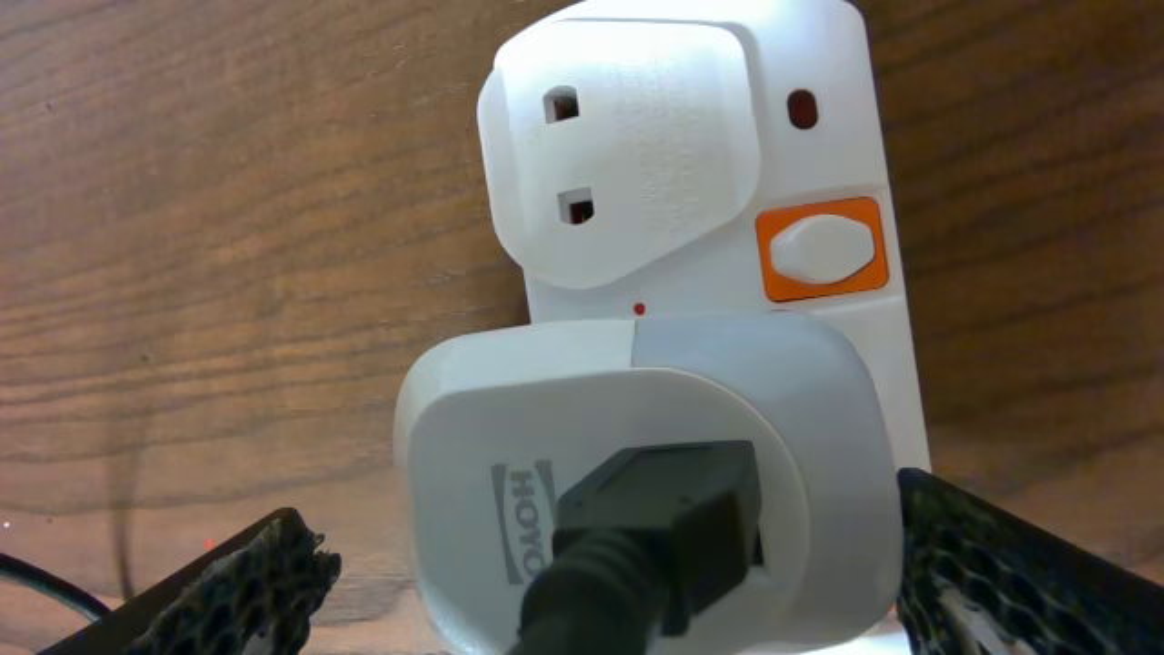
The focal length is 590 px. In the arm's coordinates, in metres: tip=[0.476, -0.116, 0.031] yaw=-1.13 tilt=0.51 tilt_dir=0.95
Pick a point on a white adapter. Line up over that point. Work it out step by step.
White adapter: pixel (684, 151)
Spot straight below the gripper: (575, 541)
Gap right in the image ≈ 0.016 m
Gap up in the image ≈ 0.063 m
Image right, in the arm's axes = (cos(yaw), sin(yaw)) = (cos(-1.13), sin(-1.13)) = (0.427, -0.904)
Image up, in the arm's axes = (-sin(yaw), cos(yaw)) = (0.904, 0.427)
Move = gap right × image right + gap up × image up = 0.016 × (0.427, -0.904) + 0.063 × (0.904, 0.427) = (0.064, 0.012) m
New position = tip + move = (0.476, -0.116) + (0.064, 0.012) = (0.540, -0.104) m
Length of the move = √(0.064² + 0.012²) = 0.065 m
Lined up to begin with (within 0.02 m)? 0.065 ≥ 0.02, so no
